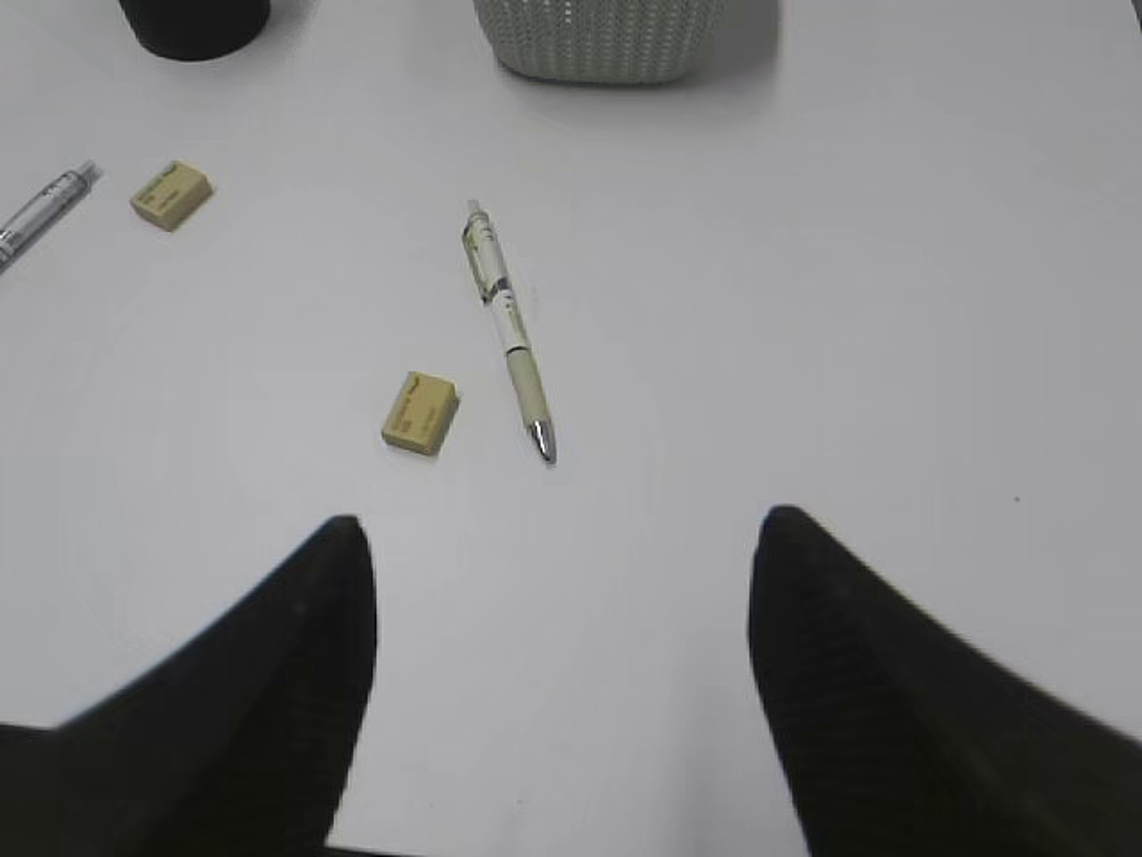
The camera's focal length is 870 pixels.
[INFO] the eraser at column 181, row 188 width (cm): 2.3
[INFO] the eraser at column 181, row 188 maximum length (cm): 3.4
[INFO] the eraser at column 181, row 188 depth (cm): 43.1
